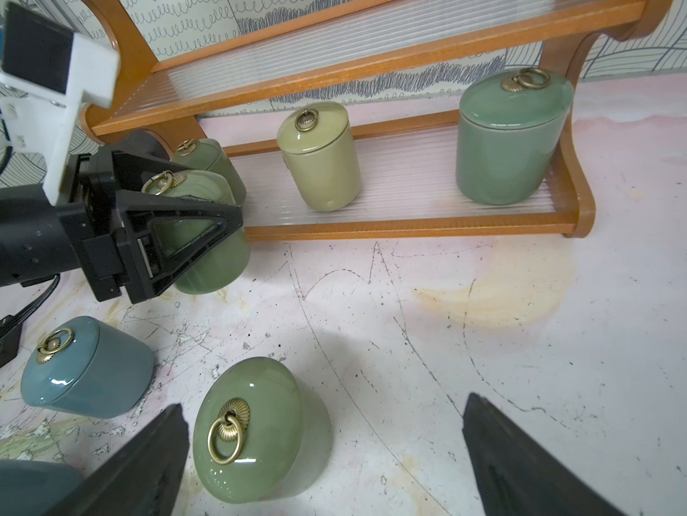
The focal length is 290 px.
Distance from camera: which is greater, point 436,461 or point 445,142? point 445,142
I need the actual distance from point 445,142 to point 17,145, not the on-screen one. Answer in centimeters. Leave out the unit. 39.5
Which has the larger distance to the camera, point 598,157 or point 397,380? point 598,157
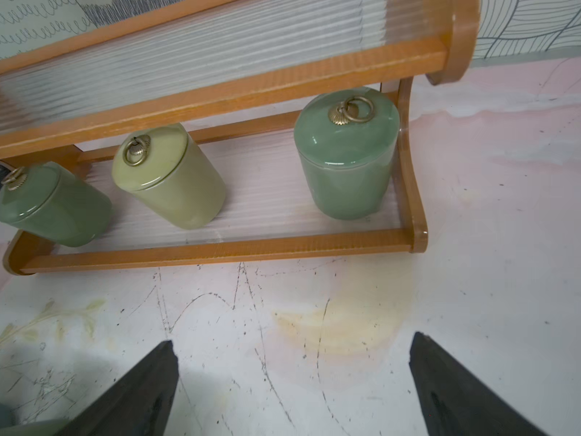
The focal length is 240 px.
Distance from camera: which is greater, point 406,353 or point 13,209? point 13,209
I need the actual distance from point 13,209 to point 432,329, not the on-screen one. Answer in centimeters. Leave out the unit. 41.7
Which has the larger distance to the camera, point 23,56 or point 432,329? point 23,56
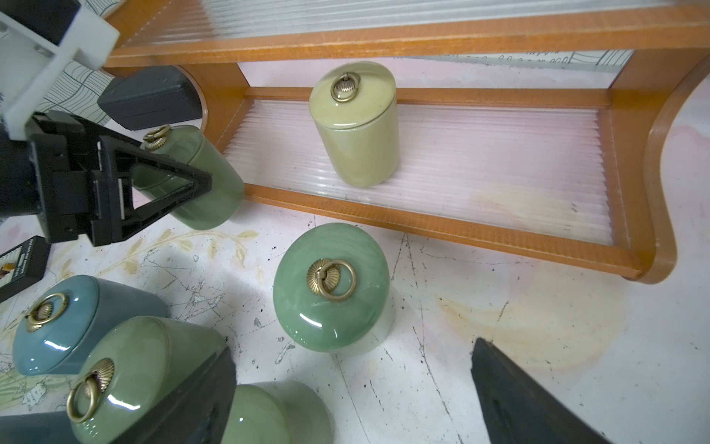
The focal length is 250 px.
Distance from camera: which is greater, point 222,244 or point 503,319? point 222,244
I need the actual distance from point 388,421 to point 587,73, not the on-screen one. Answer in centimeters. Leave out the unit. 42.3
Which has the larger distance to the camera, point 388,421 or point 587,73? point 587,73
